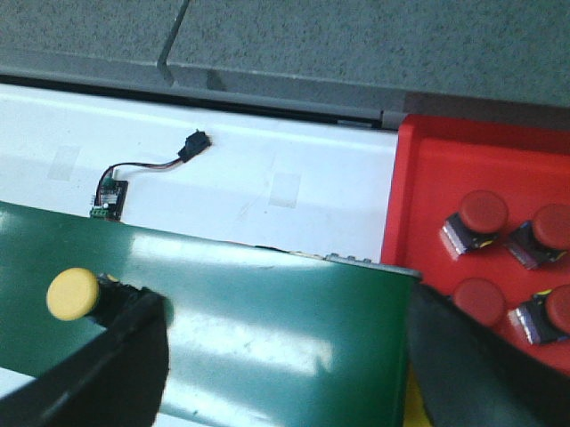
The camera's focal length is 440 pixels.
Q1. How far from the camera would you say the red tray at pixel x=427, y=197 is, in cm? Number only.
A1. 45.2

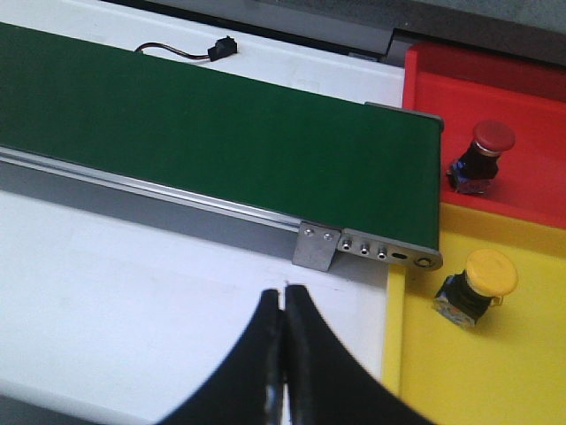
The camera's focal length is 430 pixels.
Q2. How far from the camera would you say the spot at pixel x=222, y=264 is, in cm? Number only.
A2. 39.2

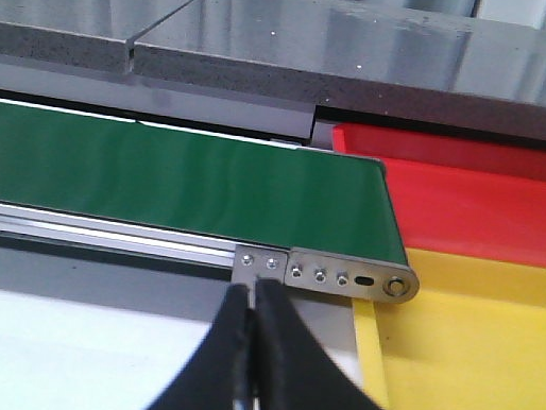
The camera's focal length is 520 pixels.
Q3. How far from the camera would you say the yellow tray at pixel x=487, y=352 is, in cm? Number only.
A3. 37.0

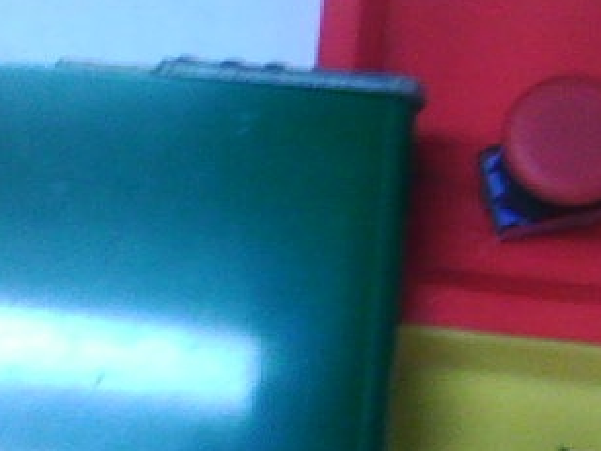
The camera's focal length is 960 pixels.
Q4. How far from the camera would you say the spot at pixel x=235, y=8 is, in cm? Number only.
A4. 37.2

